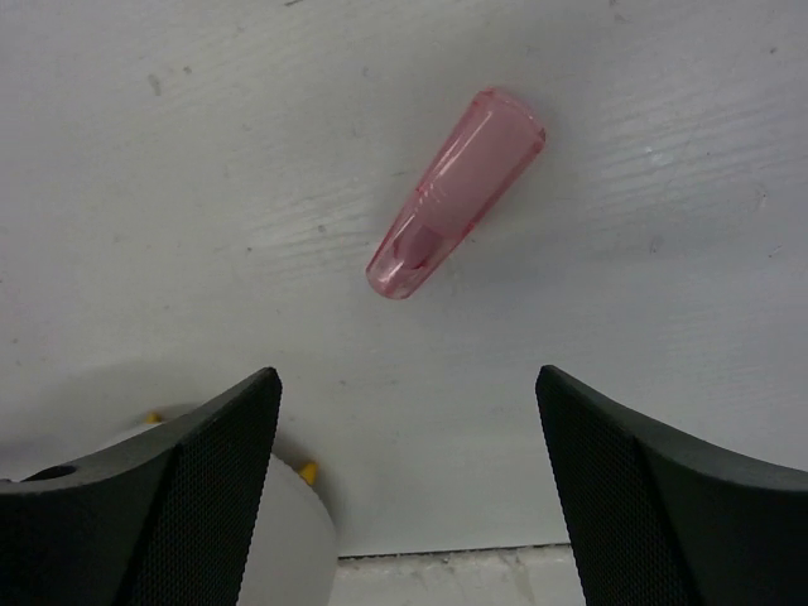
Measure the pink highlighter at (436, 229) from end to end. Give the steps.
Actual size ≈ 8.7 cm
Edges: (391, 298), (522, 102)
Size in the image = √((522 − 391)² + (298 − 102)²) = 236 px
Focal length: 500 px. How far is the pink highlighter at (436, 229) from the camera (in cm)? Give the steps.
Depth = focal length × actual size / size in the image = 500 × 8.7 / 236 = 18.4 cm
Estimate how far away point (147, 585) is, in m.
0.078
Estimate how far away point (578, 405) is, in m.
0.117
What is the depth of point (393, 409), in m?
0.237
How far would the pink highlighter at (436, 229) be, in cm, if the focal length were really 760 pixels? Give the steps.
Depth = focal length × actual size / size in the image = 760 × 8.7 / 236 = 28.0 cm
